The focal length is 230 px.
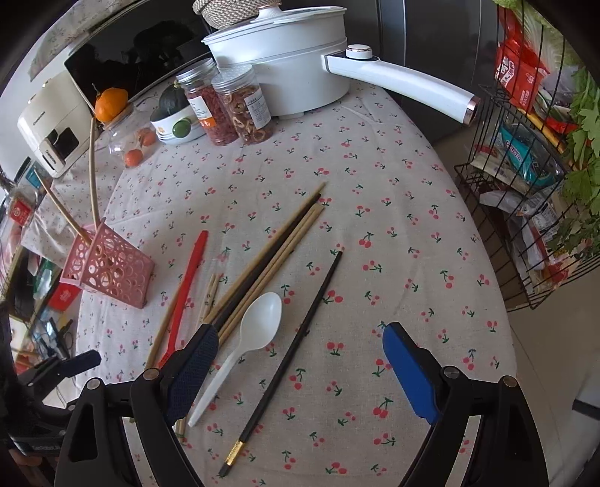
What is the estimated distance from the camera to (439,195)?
22.0cm

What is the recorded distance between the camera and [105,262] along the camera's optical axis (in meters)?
0.18

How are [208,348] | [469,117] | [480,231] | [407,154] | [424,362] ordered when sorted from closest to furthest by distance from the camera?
[424,362] → [208,348] → [469,117] → [407,154] → [480,231]

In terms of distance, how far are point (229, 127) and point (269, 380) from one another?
351 millimetres

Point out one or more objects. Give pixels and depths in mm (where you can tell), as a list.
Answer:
- lone black chopstick (296, 345): 188 mm
- white spoon (255, 330): 195 mm
- pink basket (109, 272): 184 mm
- white pot (285, 64)
- red spoon (188, 281): 229 mm
- cherry-print tablecloth (375, 157): 260 mm

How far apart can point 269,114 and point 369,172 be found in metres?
0.17

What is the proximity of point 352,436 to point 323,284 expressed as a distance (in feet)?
0.45

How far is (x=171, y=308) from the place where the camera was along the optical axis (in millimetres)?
221

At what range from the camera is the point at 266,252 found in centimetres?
22.7

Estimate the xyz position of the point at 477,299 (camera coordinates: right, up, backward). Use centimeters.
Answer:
(16.2, -3.3, -16.6)

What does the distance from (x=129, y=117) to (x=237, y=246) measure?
39.9cm

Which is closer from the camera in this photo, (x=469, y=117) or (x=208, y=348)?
(x=208, y=348)

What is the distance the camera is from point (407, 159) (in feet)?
0.82

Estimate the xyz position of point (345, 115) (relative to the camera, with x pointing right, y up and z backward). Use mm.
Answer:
(69, 235, -306)

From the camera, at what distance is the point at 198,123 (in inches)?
12.31

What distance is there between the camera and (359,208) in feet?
0.77

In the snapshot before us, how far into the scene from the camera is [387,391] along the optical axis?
156 millimetres

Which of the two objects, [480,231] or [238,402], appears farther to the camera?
[480,231]
